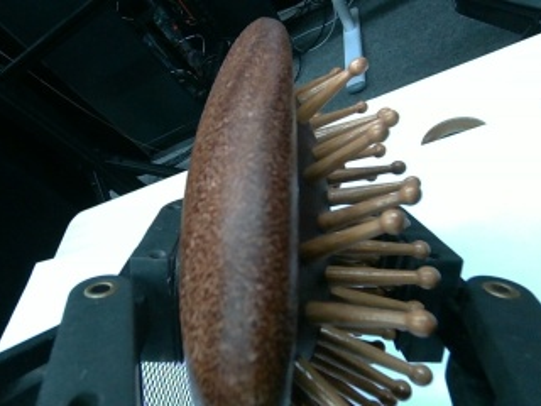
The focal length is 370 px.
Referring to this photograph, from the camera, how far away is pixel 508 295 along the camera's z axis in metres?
0.073

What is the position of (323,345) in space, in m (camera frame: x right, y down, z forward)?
(0.011, 0.029, 0.076)

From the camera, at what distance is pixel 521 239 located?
0.698ft

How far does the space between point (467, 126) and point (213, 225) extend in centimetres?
29.8

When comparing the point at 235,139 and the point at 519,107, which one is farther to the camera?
the point at 519,107

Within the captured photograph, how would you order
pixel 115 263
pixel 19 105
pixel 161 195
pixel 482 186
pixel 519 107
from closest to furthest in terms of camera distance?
pixel 482 186, pixel 519 107, pixel 115 263, pixel 161 195, pixel 19 105

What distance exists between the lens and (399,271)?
7.3 cm

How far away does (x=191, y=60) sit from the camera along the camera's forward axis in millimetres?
1670

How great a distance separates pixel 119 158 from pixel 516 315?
1.603 metres

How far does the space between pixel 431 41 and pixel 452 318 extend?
1.420 m

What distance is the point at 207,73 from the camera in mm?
1721

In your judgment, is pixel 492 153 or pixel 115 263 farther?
pixel 115 263

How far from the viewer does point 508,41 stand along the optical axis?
1124 millimetres

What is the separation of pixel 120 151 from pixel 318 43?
3.216 ft

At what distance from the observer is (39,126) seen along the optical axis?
48.40 inches

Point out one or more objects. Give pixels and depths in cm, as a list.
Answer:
- hairbrush [245, 237]: 5.6 cm

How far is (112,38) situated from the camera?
130.4 centimetres

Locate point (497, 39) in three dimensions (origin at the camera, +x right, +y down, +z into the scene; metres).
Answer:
(0.685, -0.494, 1.147)
